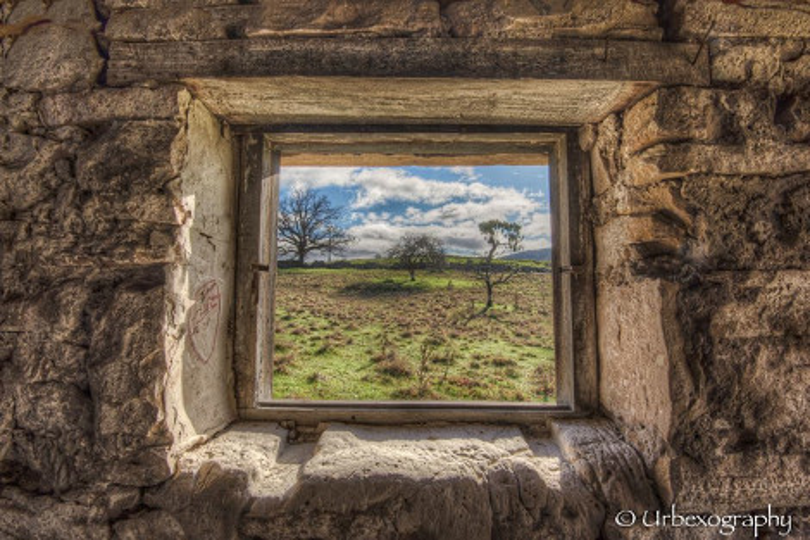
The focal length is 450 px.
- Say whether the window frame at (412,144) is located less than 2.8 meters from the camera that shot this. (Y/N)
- Y
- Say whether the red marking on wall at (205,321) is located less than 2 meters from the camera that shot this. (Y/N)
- Y
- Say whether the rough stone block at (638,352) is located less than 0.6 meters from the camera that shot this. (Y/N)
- N
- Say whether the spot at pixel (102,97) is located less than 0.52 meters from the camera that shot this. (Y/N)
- N
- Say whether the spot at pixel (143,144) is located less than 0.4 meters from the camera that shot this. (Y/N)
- N
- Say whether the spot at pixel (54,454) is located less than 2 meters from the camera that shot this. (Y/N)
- Y
